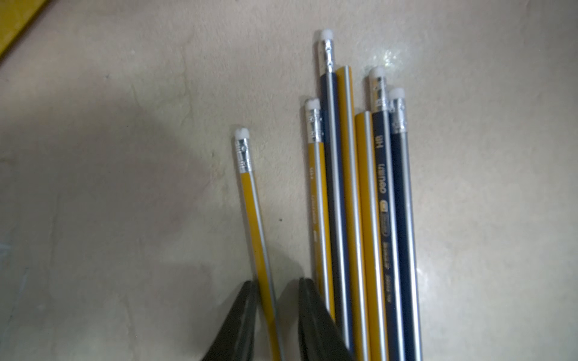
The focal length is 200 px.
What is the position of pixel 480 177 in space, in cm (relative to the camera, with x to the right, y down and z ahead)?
(9.0, 0.1, 9.1)

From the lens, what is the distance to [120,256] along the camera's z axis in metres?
0.095

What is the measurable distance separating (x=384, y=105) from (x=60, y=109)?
0.152 m

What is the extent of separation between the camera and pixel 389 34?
3.51 inches

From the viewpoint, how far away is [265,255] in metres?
0.087

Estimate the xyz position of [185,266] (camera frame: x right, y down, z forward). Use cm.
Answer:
(-4.3, 3.9, 9.3)

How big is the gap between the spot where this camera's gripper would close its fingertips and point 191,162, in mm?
70

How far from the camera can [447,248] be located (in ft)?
0.296

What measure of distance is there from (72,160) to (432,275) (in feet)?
0.573

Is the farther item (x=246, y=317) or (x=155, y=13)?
(x=155, y=13)

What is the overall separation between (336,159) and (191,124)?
2.71 inches

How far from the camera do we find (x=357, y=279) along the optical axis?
0.085 meters

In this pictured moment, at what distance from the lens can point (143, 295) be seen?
0.094 meters

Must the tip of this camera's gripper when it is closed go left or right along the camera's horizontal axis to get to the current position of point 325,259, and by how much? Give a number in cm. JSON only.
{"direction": "right", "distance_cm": 1.8}

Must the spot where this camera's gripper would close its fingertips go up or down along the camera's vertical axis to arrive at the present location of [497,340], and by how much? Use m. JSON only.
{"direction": "down", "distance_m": 0.018}

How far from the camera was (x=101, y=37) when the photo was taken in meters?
0.095

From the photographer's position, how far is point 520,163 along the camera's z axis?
0.089 meters

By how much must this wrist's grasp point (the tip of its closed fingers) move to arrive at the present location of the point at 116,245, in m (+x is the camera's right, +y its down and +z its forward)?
(-0.078, -0.019, 0.001)

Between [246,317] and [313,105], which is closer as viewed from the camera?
[246,317]

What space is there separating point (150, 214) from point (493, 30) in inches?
6.77

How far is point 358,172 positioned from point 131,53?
4.62 inches

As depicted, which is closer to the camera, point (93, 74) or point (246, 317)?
point (246, 317)

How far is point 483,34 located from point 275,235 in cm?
12.3

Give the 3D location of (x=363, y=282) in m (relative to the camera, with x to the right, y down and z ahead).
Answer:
(0.035, 0.042, 0.085)

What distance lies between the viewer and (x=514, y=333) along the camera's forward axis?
90 millimetres
